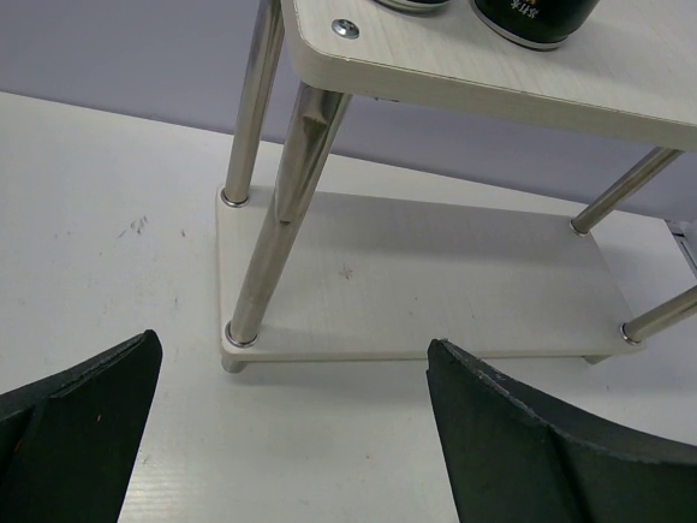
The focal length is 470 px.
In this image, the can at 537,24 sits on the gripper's right.
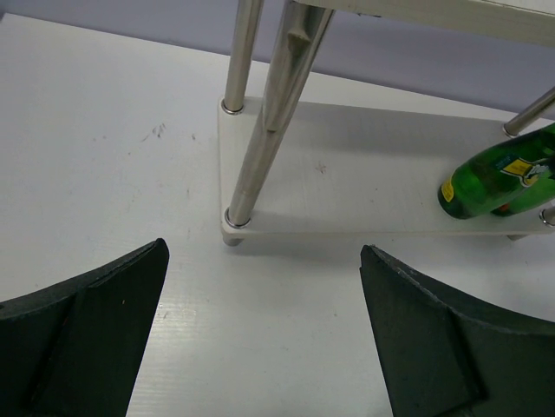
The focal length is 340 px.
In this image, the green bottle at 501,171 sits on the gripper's right.
